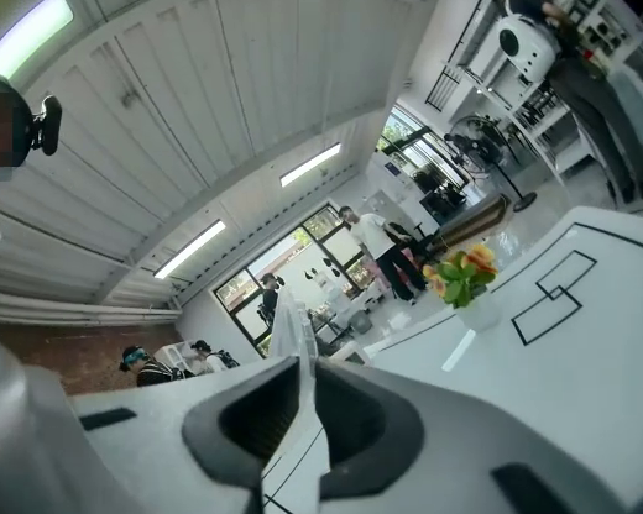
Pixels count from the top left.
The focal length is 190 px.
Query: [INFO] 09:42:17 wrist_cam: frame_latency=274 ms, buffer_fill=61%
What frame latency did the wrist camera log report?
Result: The reported frame latency was 274 ms.
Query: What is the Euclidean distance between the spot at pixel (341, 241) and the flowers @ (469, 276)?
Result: 3.77 m
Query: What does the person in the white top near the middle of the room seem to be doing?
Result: They are standing on the far side of the white table.
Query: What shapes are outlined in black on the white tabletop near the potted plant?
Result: Two overlapping squares
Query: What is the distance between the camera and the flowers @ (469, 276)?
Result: 0.22 m
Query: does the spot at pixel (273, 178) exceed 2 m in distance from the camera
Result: yes
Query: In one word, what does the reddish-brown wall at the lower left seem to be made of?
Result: Brick
